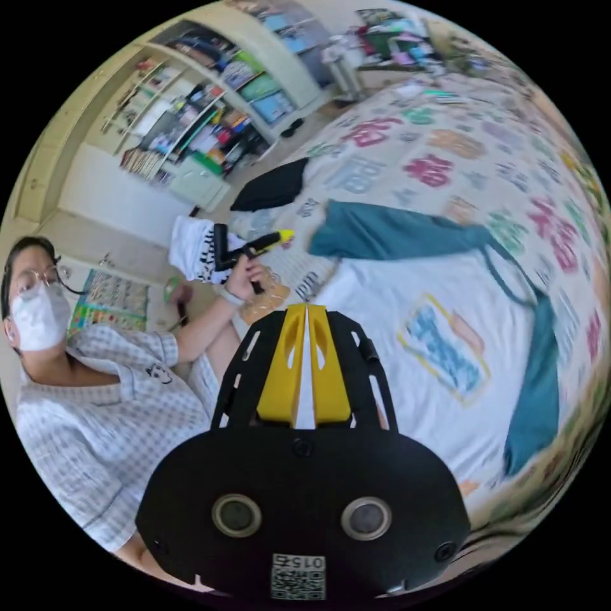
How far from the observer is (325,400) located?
63mm

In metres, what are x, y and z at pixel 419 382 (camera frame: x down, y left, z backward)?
(0.095, -0.156, -0.198)

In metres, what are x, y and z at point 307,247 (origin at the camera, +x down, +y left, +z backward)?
(-0.129, -0.010, -0.346)

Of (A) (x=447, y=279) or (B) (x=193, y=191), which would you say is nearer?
(A) (x=447, y=279)

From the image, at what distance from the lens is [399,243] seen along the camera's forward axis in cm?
24.5

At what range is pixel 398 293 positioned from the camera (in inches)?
9.35

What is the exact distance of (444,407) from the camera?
0.172 meters

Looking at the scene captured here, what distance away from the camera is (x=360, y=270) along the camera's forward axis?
271 millimetres

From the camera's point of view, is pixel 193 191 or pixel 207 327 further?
pixel 193 191

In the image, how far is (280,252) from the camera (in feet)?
1.280

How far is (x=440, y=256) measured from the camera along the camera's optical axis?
0.701 ft

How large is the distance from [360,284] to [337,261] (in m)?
0.060

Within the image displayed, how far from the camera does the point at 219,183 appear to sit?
1.903 metres

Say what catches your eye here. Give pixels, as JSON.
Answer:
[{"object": "quilted bedspread", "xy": [439, 166]}, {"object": "folded black garment", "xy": [270, 186]}]

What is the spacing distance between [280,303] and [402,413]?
28.1cm

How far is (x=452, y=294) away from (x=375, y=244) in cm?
14.1

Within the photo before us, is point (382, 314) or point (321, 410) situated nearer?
point (321, 410)

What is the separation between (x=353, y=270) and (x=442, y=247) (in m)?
0.146
